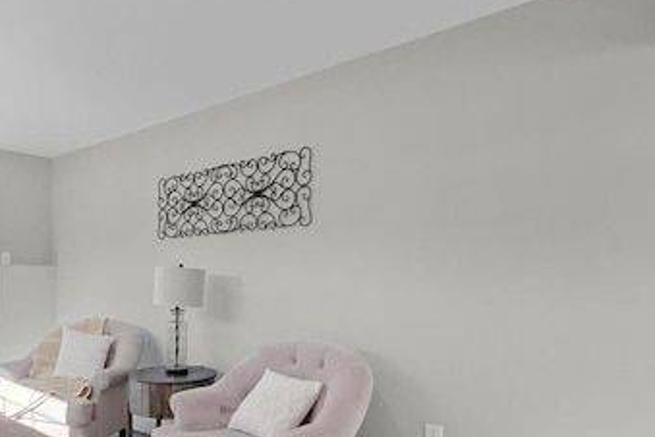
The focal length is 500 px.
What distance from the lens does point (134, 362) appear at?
3.21 metres

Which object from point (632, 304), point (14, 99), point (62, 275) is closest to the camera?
point (632, 304)

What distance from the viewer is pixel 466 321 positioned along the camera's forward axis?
2.38 m

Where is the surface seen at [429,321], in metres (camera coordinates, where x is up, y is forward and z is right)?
(-0.51, 2.46, 0.47)

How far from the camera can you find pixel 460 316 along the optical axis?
7.87 ft

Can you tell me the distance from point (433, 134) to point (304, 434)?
4.99ft

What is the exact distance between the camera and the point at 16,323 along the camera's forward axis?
4097 millimetres

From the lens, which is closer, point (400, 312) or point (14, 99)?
point (400, 312)

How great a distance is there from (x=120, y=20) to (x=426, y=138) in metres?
1.55

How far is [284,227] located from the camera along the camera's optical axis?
2970 millimetres

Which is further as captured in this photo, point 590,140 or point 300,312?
point 300,312

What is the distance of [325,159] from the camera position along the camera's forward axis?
9.43ft

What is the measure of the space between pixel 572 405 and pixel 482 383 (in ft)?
1.13

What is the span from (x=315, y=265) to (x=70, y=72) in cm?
182

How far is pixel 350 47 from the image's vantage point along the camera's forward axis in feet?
8.86

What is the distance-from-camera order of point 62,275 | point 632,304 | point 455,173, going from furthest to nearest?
1. point 62,275
2. point 455,173
3. point 632,304

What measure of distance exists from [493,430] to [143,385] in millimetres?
1822

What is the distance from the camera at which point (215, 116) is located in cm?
340

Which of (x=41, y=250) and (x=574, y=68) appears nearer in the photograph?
(x=574, y=68)

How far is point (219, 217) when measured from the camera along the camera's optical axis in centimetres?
327

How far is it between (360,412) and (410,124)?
1414mm

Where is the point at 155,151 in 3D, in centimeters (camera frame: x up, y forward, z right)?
(51, 375, -135)

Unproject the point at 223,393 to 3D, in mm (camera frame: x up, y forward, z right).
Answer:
(-920, 2484, -556)
